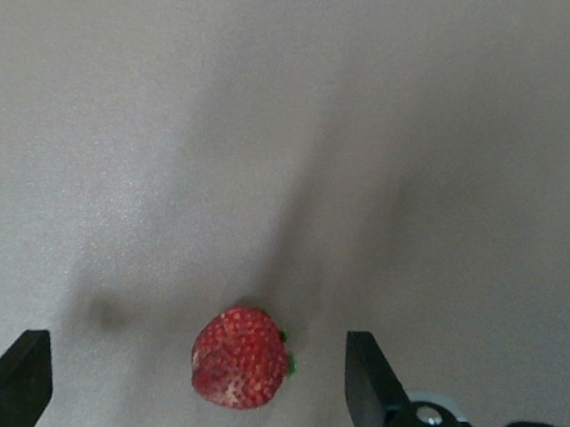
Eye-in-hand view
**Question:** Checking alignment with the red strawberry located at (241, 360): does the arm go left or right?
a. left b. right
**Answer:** b.

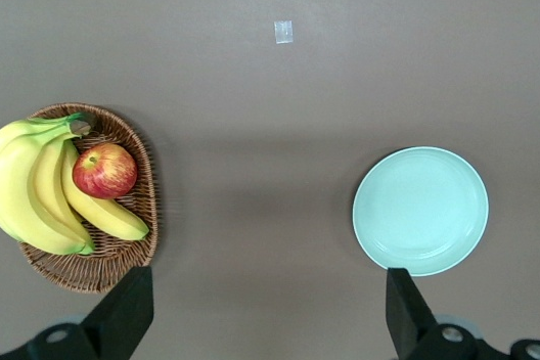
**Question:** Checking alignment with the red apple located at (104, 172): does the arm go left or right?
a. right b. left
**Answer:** b.

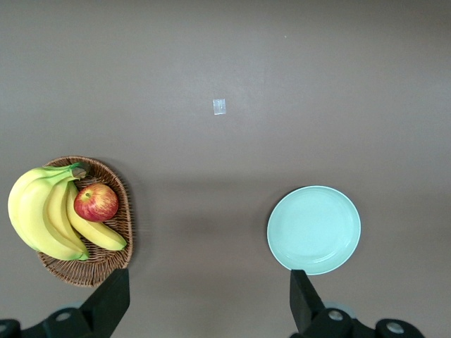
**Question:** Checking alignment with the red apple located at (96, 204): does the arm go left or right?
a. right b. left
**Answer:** b.

